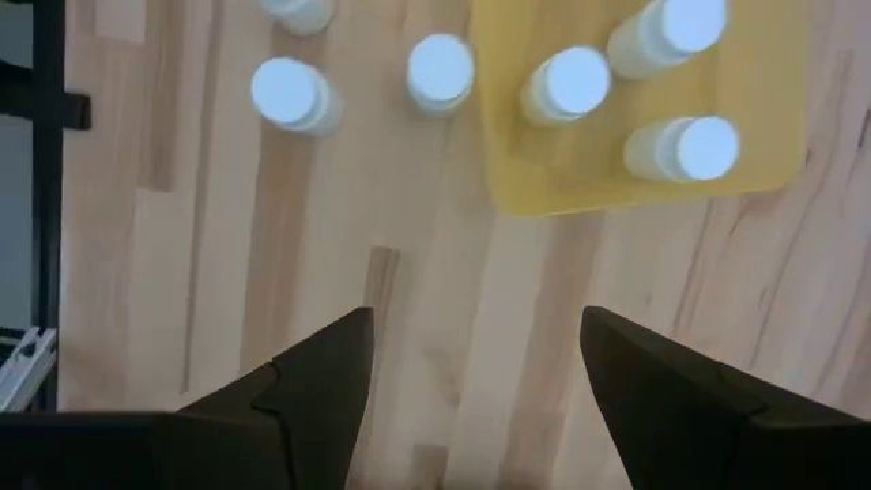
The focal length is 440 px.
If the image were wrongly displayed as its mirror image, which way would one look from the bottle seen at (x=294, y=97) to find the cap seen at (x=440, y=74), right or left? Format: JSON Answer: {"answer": "left"}
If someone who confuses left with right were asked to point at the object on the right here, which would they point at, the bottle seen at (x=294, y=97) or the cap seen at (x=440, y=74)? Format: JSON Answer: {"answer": "the bottle"}
